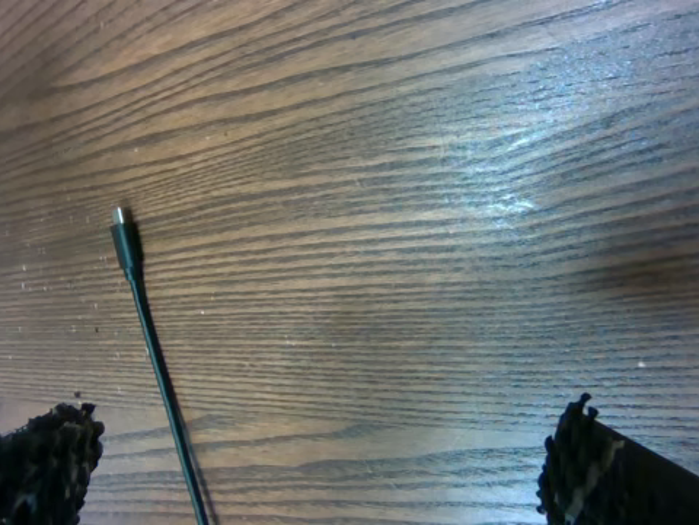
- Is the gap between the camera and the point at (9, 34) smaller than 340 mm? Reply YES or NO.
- YES
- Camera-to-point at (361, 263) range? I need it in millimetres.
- 166 mm
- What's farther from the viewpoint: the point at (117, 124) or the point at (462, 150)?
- the point at (117, 124)
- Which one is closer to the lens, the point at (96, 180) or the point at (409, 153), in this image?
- the point at (409, 153)
